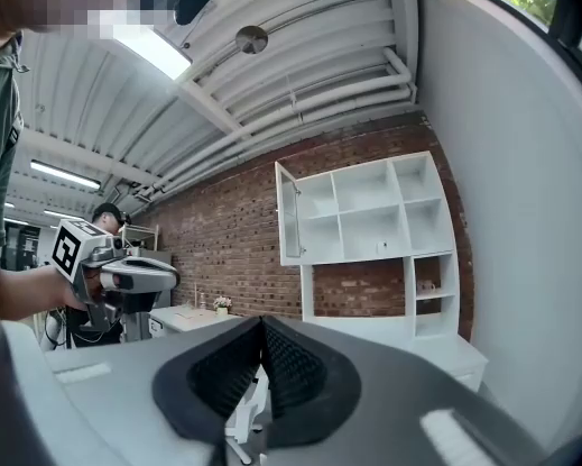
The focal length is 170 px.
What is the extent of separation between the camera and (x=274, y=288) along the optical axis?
67.17 inches

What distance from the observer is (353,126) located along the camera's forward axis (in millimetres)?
1672

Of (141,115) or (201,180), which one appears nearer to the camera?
(141,115)

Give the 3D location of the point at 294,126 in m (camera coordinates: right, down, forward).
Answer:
(0.062, -1.098, 1.603)

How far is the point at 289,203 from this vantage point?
1.225 m

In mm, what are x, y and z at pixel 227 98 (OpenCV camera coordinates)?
(-646, -1479, 1479)

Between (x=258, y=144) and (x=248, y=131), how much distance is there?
0.863 feet

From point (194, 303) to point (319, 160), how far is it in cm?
240.0

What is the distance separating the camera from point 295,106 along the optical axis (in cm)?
138.7

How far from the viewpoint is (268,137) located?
5.617 ft

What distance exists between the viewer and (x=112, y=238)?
16.8 centimetres

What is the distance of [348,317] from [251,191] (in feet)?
5.504

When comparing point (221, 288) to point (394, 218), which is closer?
point (394, 218)

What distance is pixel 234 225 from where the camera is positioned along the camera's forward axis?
1.984 meters

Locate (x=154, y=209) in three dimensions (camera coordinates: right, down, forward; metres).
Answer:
(-2.669, -0.469, 2.690)

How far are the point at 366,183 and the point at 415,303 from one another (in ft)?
3.297

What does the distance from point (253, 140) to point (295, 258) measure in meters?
1.393

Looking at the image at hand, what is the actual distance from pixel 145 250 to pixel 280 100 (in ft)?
8.547

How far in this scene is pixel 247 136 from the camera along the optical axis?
1.732 metres

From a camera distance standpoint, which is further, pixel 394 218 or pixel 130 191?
pixel 130 191

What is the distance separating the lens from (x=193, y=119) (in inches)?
63.52
